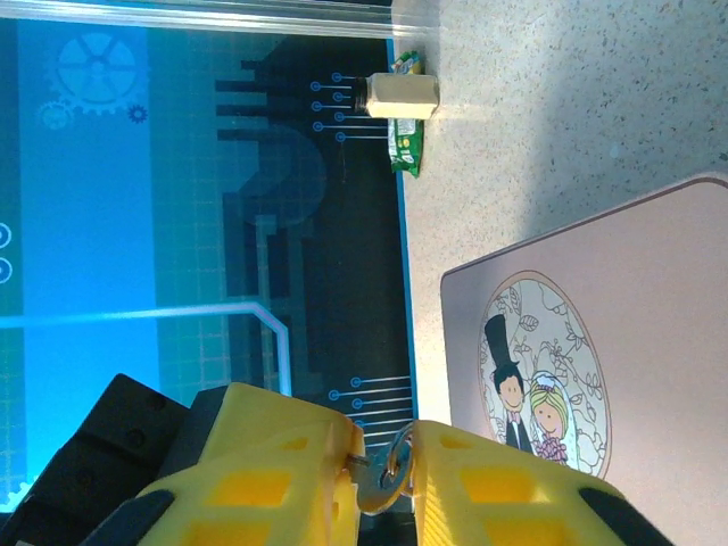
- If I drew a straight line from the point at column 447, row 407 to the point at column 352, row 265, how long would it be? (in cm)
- Roughly 30.5 cm in a straight line.
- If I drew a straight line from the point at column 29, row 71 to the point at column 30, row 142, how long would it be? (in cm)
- Roughly 11.6 cm in a straight line.
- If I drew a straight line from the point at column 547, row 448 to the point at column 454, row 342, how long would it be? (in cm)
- Roughly 11.9 cm in a straight line.
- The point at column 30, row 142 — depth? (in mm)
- The point at column 30, row 142 sits about 690 mm away.
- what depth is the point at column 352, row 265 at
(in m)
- 0.781 m or so.
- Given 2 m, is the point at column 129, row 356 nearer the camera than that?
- Yes.
